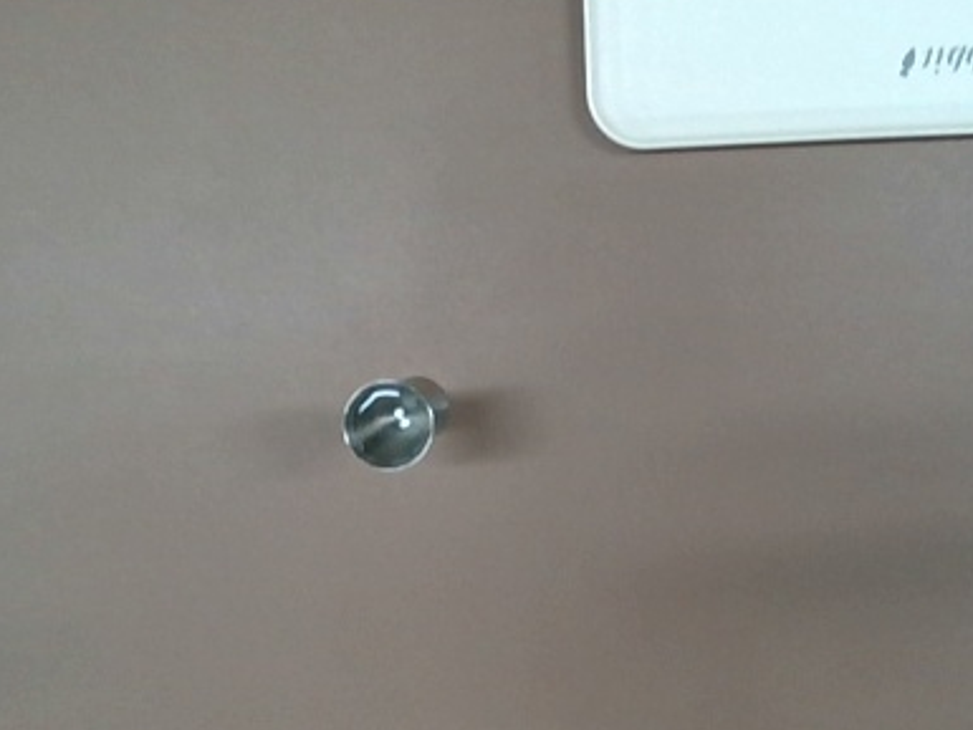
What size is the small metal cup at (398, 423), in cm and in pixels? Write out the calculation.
Actual span ≈ 5.5 cm
Edge pixels: (344, 423), (446, 423)
Span in the image = 446 - 344 = 102 px
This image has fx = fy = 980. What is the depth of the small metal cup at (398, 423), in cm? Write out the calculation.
Distance = focal length · actual span / span in the image = 980 · 5.5 / 102 = 52.8 cm
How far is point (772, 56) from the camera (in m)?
0.588
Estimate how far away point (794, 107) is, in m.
0.591
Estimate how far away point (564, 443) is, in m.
0.624
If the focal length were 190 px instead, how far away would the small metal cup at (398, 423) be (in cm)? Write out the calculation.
Distance = focal length · actual span / span in the image = 190 · 5.5 / 102 = 10.2 cm
